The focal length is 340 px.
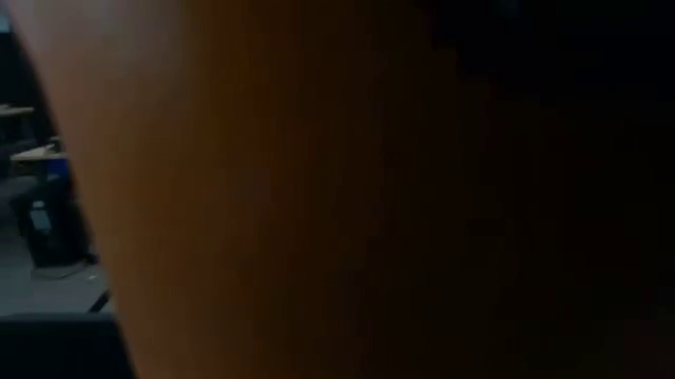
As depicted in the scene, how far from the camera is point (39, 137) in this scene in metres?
3.176

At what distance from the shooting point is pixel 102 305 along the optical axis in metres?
2.039

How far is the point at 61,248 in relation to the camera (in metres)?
2.406

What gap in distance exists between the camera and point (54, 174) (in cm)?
266.6

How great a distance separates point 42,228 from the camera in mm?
2352

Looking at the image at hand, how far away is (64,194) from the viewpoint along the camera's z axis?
237.2 cm

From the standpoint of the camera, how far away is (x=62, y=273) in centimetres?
235.1

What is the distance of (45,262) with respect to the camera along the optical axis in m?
2.434

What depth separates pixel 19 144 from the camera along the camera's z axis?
2.998m

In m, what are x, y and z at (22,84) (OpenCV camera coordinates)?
(-3.193, -1.088, 3.407)
